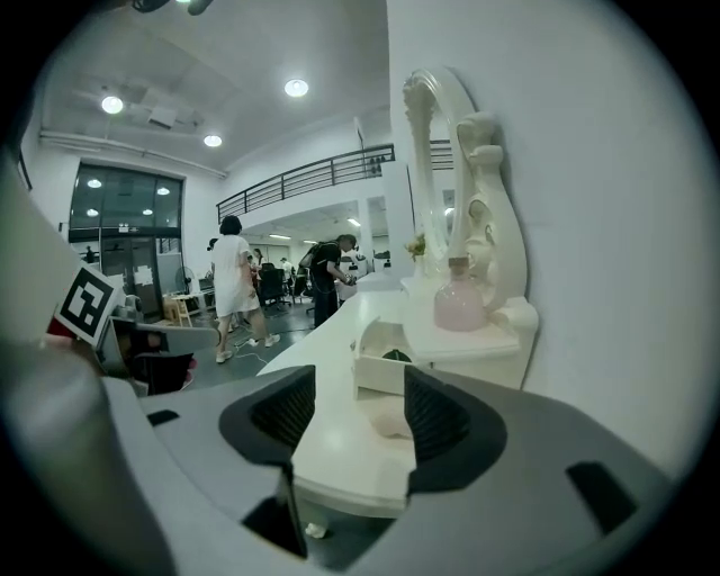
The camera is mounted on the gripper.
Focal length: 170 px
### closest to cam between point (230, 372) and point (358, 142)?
It's point (230, 372).

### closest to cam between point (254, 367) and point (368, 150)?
It's point (254, 367).

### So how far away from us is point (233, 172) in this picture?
Close to 4.18 meters.

